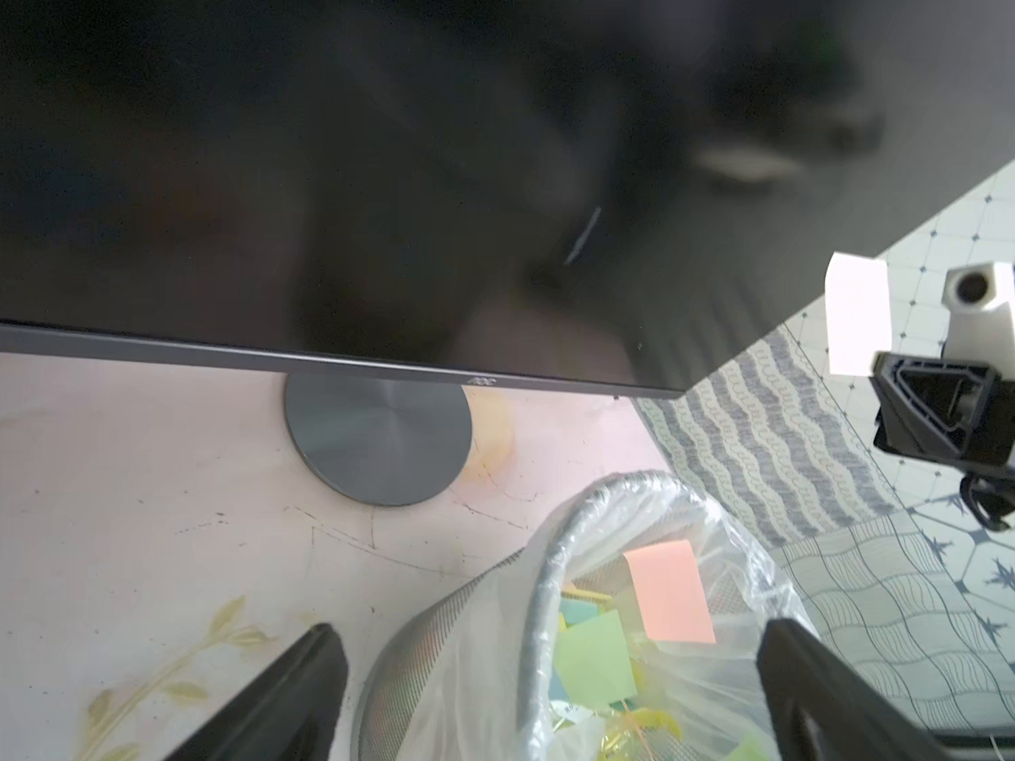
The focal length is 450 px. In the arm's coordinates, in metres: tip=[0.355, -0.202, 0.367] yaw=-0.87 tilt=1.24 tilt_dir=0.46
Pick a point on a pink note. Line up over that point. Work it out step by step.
Pink note: at (663, 564)
Spot straight below the gripper: (265, 748)
Offset right in the picture: about 0.186 m
Offset up in the picture: about 0.094 m
Picture right, in the arm's axes = (cos(yaw), sin(yaw)) = (cos(-0.87), sin(-0.87)) = (0.645, -0.764)
Picture up, in the arm's axes = (-sin(yaw), cos(yaw)) = (0.764, 0.645)
Move = offset right * picture right + offset up * picture up = 0.186 * (0.645, -0.764) + 0.094 * (0.764, 0.645) = (0.192, -0.081) m
New position = tip + move = (0.355, -0.202) + (0.192, -0.081) = (0.547, -0.283) m
Length of the move = sqrt(0.192^2 + (-0.081)^2) = 0.208 m
Lined up before moving (within 0.02 m)? 0.208 >= 0.02, so no
